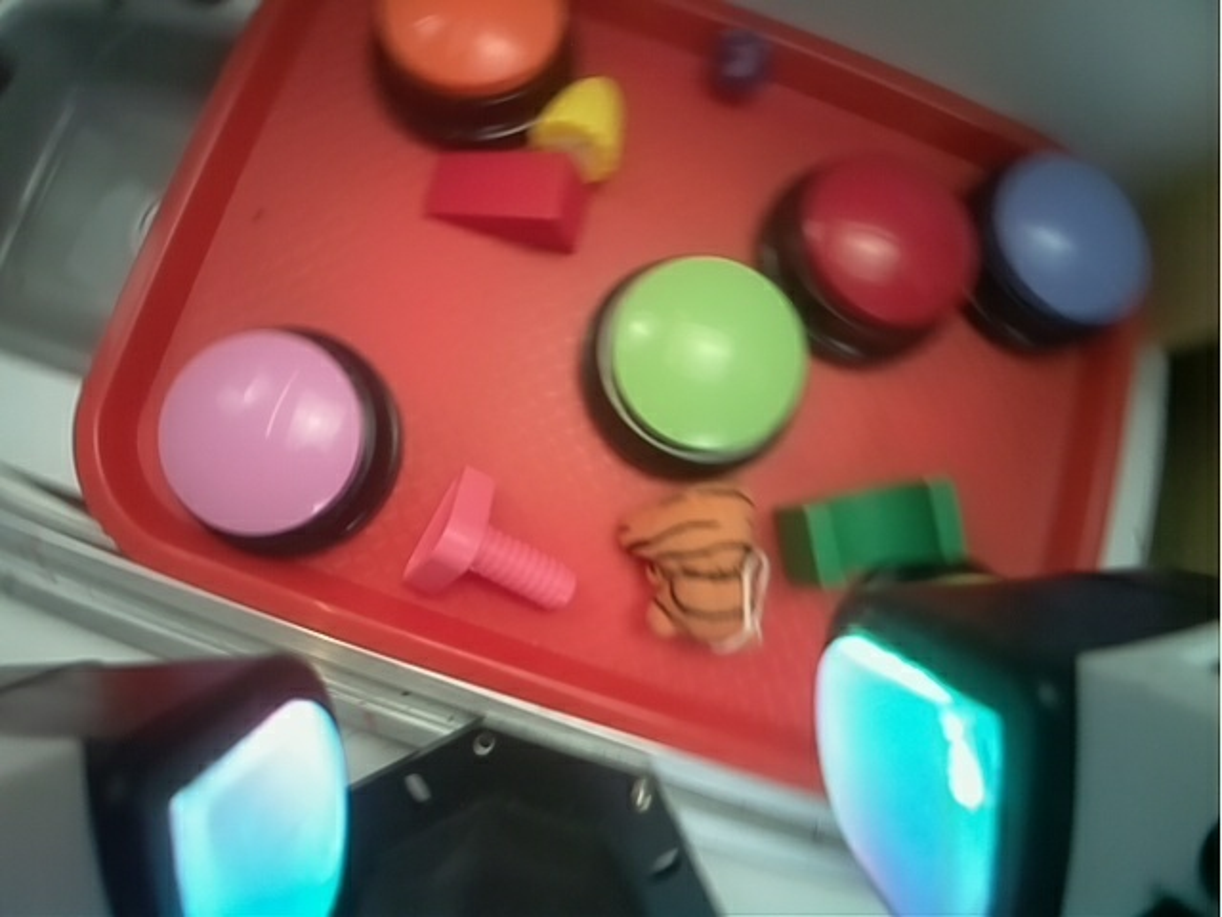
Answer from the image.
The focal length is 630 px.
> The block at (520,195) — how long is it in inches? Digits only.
2.4
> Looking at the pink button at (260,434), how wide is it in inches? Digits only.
2.7
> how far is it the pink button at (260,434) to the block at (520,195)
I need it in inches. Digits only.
5.0
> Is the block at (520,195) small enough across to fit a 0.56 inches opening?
no
